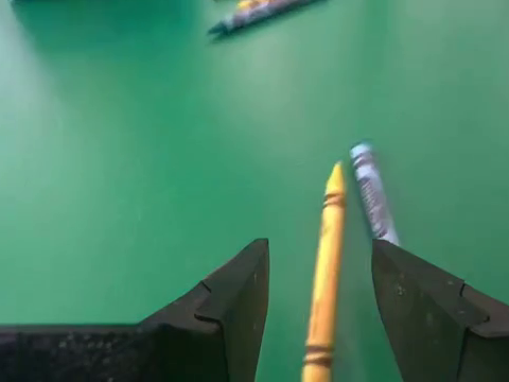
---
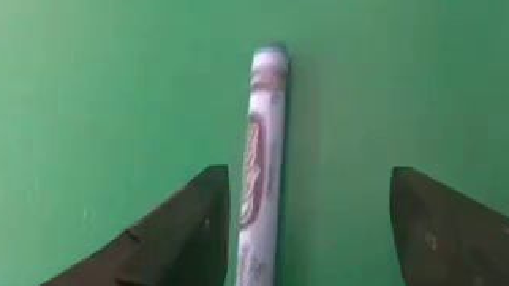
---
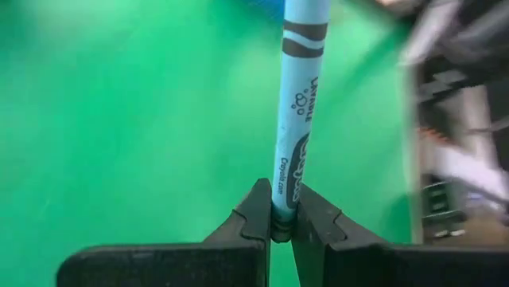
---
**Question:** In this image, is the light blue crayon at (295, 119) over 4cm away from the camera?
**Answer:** yes

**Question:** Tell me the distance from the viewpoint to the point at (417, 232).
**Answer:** around 33.3cm

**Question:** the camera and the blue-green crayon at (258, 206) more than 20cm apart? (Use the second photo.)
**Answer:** no

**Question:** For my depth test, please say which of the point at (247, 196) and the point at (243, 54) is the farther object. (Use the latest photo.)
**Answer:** the point at (243, 54)

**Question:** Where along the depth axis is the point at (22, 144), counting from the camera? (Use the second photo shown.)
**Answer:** around 15.2cm

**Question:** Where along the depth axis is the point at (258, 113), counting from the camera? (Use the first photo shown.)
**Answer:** around 18.1cm

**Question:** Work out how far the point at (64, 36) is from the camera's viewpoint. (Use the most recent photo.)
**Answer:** around 27.0cm

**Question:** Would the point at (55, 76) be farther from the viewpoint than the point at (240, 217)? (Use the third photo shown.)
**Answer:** yes

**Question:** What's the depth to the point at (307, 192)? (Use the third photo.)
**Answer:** around 9.0cm

